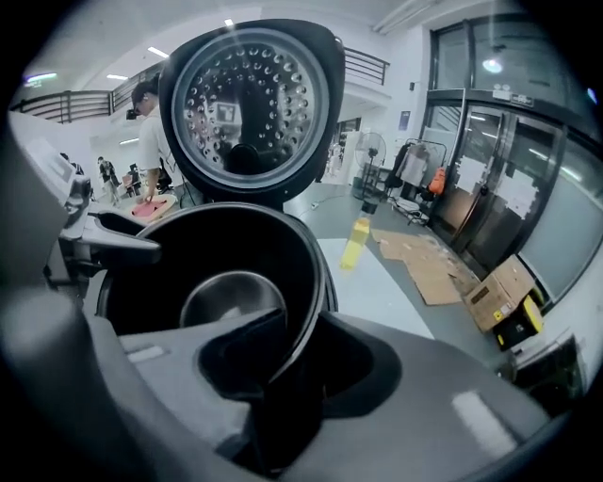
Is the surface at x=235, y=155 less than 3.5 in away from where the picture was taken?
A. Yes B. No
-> B
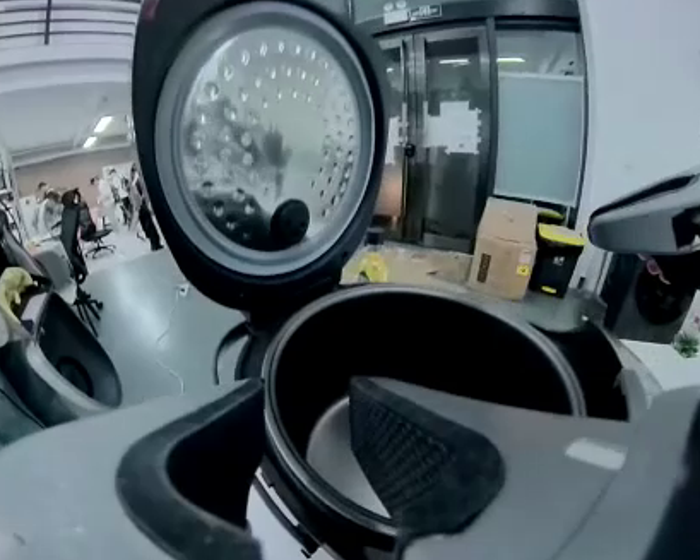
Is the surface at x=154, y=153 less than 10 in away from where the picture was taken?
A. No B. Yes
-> B
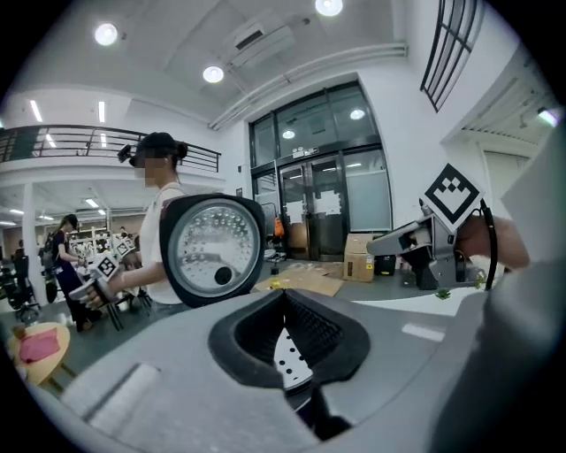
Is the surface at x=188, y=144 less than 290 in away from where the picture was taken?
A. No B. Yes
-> B
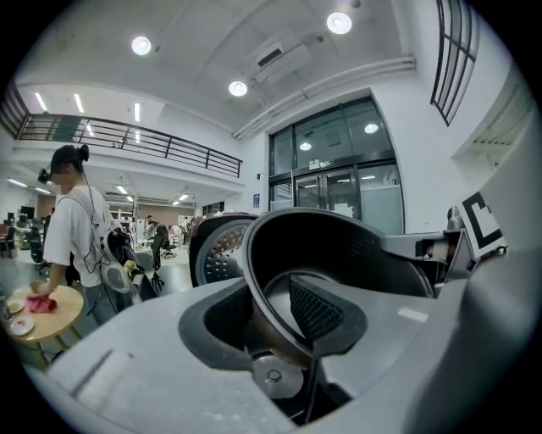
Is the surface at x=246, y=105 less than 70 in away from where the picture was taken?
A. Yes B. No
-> B
